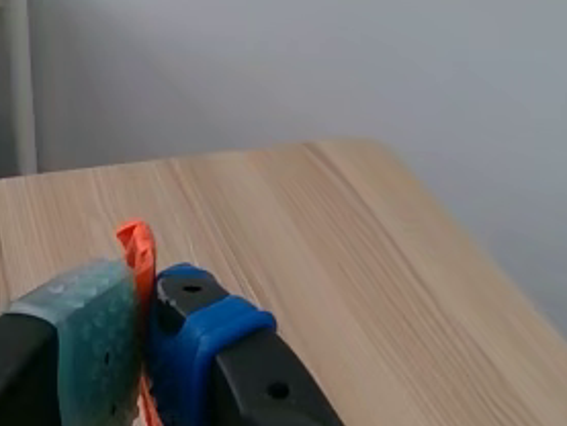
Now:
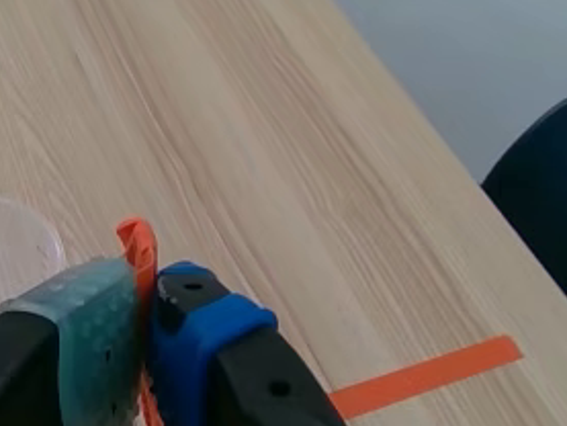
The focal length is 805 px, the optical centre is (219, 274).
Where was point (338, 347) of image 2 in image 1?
out of view
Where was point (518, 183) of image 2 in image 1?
out of view
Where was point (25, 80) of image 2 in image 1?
out of view
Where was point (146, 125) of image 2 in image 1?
out of view
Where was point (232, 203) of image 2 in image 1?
out of view
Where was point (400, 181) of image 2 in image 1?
out of view
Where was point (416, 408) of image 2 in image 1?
out of view
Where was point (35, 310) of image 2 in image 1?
on the gripper
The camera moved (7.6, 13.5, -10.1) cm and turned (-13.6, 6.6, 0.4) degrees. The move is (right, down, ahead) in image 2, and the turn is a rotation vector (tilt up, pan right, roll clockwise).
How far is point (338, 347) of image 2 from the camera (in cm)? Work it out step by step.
Match in image 1: out of view, so can't triangulate
Estimated depth ≈ 51.8 cm
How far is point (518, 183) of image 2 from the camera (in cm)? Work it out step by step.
Match in image 1: out of view, so can't triangulate
Estimated depth ≈ 70.0 cm
